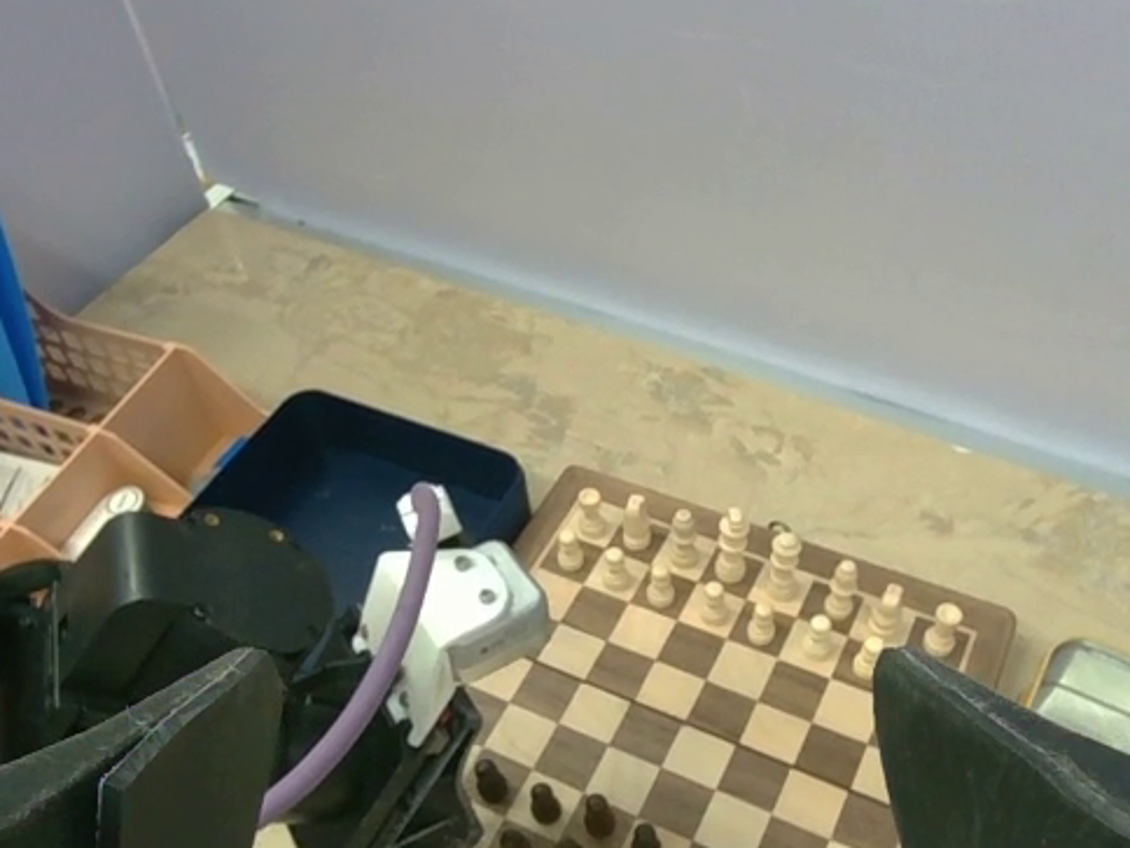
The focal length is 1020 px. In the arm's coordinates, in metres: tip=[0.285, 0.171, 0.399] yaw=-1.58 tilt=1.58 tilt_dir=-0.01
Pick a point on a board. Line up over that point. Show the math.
Board: pixel (699, 723)
Going straight down, the gripper lands: below the image
Gap right in the image ~ 0.031 m
Gap up in the image ~ 0.195 m
Image right, in the arm's axes = (cos(yaw), sin(yaw)) = (cos(-1.58), sin(-1.58)) = (-0.009, -1.000)
Image up, in the arm's axes = (-sin(yaw), cos(yaw)) = (1.000, -0.009)
Move = gap right * image right + gap up * image up = 0.031 * (-0.009, -1.000) + 0.195 * (1.000, -0.009) = (0.195, -0.033) m
Target = tip + move = (0.285, 0.171) + (0.195, -0.033) = (0.480, 0.138) m
Length of the move = sqrt(0.195**2 + (-0.033)**2) = 0.198 m
Lined up before moving (within 0.02 m)? 0.198 >= 0.02, so no
